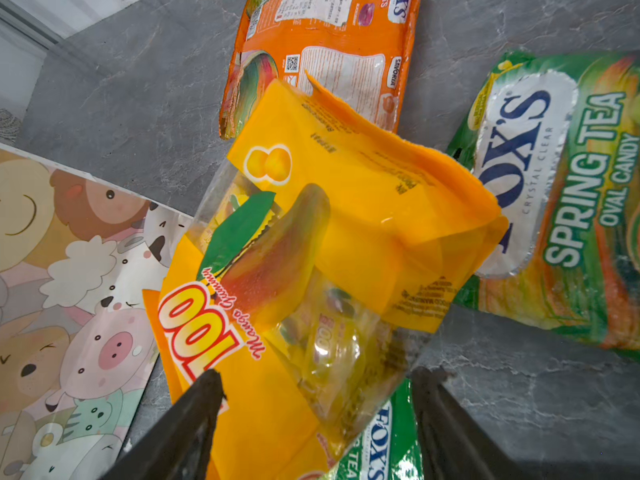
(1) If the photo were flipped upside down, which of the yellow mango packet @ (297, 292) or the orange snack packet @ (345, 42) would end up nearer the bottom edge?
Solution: the orange snack packet
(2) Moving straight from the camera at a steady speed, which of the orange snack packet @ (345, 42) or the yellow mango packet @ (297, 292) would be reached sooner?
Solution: the yellow mango packet
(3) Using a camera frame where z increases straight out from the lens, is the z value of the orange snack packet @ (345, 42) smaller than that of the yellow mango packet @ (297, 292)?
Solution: no
